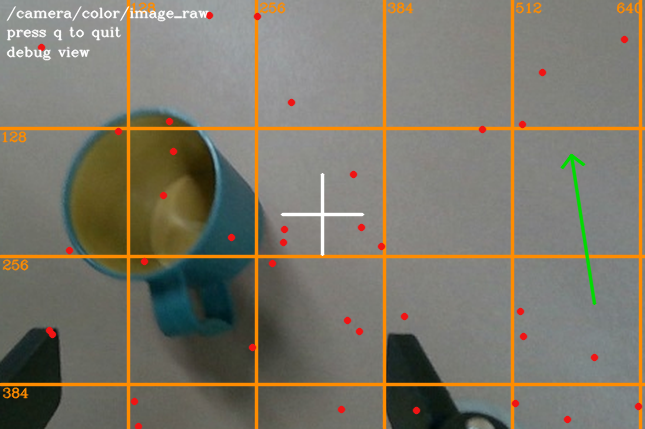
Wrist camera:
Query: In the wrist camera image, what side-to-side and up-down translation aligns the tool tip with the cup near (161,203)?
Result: That's 5.4 centimetres to the left and 1.2 centimetres up.
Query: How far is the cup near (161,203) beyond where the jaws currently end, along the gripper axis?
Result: 19.9 centimetres forward.
